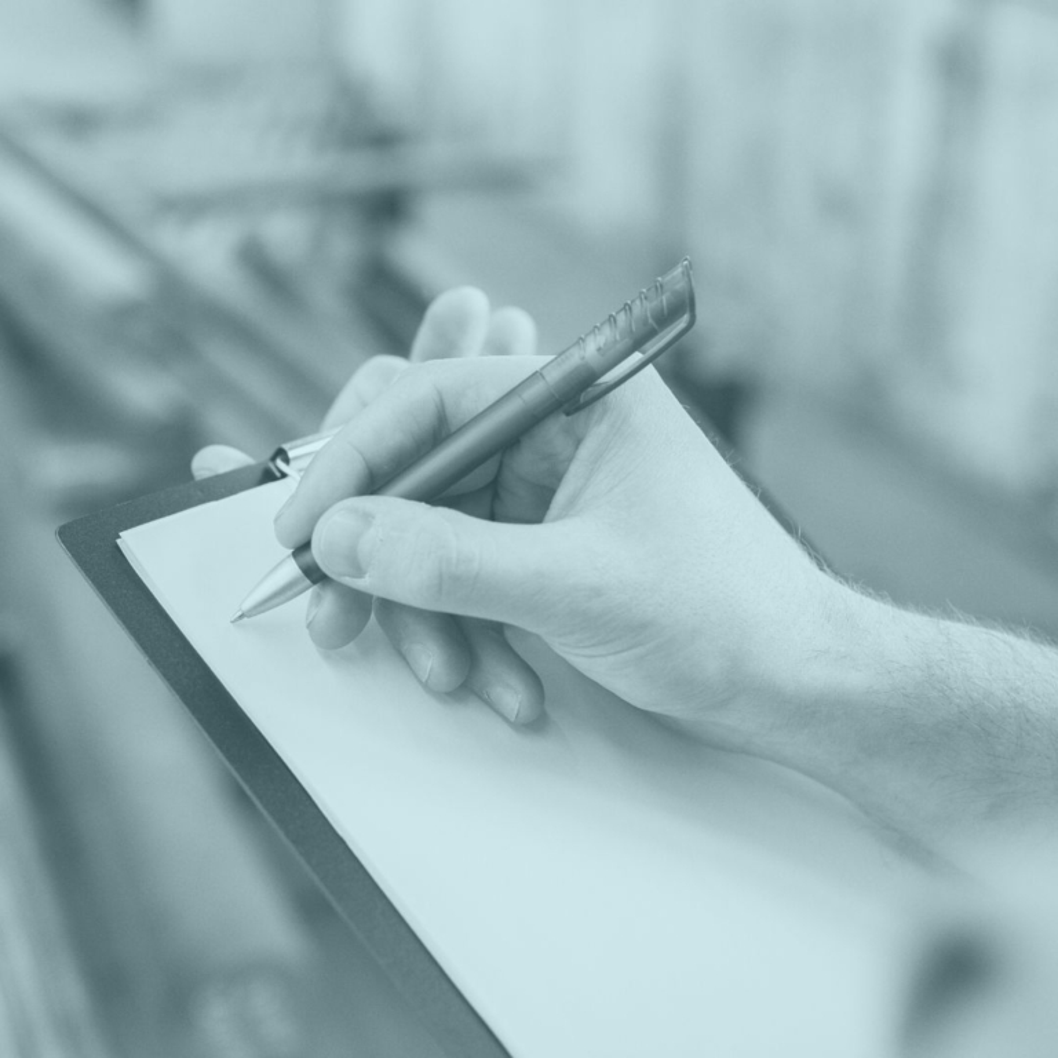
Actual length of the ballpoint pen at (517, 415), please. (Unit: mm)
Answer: Looks like 132 mm.
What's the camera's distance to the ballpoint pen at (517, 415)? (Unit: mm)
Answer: Its depth is about 419 mm.
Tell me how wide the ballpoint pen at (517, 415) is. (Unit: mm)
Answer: About 10 mm.
